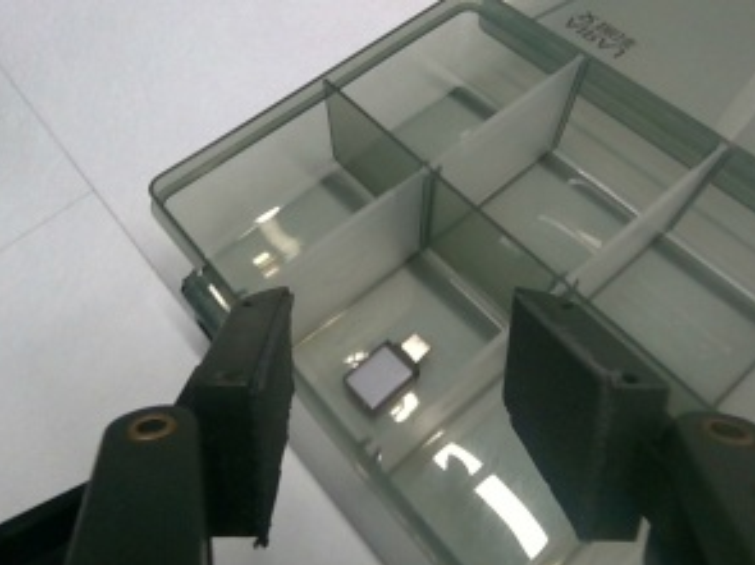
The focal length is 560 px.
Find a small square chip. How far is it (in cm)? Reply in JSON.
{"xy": [380, 379], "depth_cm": 16.2}
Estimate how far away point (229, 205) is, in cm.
18.2
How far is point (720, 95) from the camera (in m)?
0.209
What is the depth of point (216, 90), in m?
0.231
